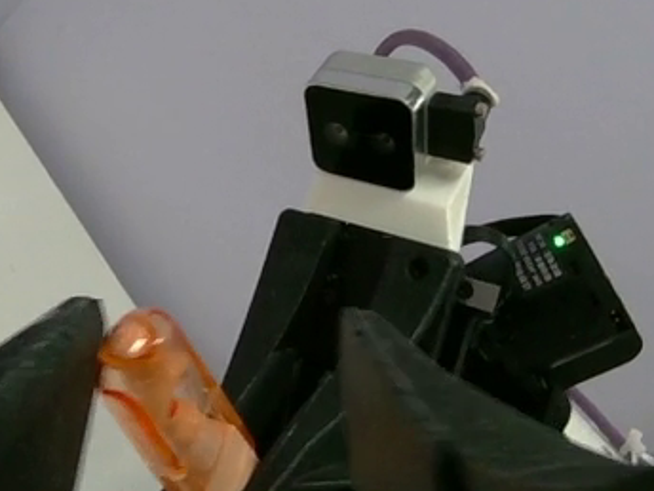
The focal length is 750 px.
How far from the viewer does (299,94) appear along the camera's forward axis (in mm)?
811

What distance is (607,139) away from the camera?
732mm

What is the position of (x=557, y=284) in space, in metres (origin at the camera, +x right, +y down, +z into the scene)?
(0.092, 0.016, 0.310)

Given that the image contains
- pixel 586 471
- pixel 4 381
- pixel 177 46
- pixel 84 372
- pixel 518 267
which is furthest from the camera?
pixel 177 46

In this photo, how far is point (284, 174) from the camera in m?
0.833

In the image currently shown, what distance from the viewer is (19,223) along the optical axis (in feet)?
2.555

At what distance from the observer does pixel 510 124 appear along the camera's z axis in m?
0.754

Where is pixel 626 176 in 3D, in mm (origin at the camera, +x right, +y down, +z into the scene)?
(280, -66, 733)

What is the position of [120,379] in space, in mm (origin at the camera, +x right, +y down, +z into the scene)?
(-41, 26, 145)

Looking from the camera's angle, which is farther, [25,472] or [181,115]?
[181,115]

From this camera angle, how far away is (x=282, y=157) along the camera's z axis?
83.0 cm

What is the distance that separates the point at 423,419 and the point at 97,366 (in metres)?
0.082

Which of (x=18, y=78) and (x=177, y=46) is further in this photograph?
(x=18, y=78)

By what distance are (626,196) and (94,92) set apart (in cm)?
60.1

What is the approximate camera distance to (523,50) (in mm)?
738

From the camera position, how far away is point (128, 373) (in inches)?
5.71

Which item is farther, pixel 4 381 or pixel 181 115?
pixel 181 115

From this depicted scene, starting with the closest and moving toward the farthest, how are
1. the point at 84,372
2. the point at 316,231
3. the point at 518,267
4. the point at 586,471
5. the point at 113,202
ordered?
1. the point at 586,471
2. the point at 84,372
3. the point at 316,231
4. the point at 518,267
5. the point at 113,202

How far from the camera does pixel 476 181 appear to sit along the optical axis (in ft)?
2.536

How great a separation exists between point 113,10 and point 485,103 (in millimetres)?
711

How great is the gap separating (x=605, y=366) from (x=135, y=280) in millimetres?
677

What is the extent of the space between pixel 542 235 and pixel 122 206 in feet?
2.214

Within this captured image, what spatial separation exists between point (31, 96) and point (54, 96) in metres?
0.035
